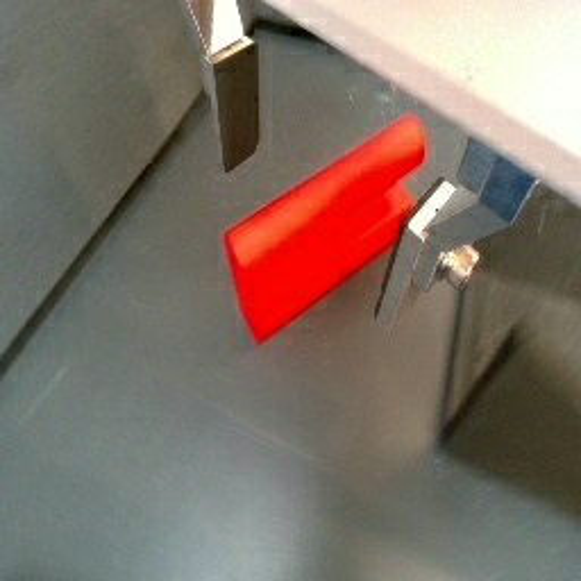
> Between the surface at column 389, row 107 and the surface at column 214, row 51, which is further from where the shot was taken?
The surface at column 389, row 107.
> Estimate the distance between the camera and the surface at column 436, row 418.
160 millimetres.
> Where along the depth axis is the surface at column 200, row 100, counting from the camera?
280 millimetres.
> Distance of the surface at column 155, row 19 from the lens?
252 millimetres.
